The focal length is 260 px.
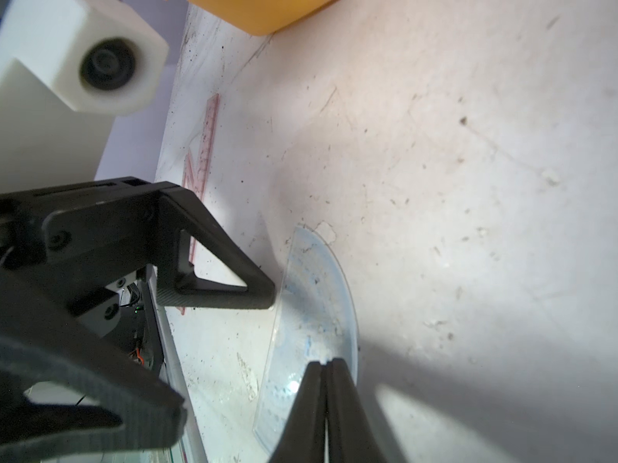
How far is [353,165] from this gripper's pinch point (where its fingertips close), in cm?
7.6

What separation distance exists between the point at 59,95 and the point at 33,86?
15 mm

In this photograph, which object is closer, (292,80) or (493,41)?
(493,41)

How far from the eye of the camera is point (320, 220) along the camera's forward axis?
0.394 ft

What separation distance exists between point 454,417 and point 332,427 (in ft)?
0.110

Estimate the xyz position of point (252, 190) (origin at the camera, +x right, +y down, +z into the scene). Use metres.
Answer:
(-0.038, -0.026, 0.178)

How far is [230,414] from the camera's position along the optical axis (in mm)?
168

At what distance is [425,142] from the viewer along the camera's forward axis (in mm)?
82

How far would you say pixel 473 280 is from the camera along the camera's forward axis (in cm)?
6.8

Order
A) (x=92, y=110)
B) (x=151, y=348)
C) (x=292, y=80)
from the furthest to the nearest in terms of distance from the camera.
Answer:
(x=151, y=348) > (x=292, y=80) > (x=92, y=110)

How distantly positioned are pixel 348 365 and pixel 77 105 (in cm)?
13.0

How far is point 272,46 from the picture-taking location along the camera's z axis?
0.179 m

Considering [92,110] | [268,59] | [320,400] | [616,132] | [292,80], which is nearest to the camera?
[616,132]

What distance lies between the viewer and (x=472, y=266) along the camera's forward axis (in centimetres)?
6.8

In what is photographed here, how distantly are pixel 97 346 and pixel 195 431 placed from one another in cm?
16.9

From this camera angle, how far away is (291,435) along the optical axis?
0.063m

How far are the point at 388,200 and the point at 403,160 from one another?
0.045ft

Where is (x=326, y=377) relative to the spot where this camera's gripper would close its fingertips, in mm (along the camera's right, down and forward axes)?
(0, -4, -9)

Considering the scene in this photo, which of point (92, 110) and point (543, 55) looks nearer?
point (543, 55)

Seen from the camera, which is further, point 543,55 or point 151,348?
point 151,348

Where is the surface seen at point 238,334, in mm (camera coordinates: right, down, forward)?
(-45, 62, 172)

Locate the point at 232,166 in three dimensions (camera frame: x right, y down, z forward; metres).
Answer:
(-0.061, -0.050, 0.214)

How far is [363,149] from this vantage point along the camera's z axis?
0.102 meters

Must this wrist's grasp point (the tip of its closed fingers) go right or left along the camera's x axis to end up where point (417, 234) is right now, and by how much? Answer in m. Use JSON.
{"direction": "right", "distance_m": 0.028}

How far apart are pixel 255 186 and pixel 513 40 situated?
0.143 m

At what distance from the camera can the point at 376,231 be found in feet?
0.308

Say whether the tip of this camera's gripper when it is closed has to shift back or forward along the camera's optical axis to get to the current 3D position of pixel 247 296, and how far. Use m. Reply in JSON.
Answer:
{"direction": "forward", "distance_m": 0.049}
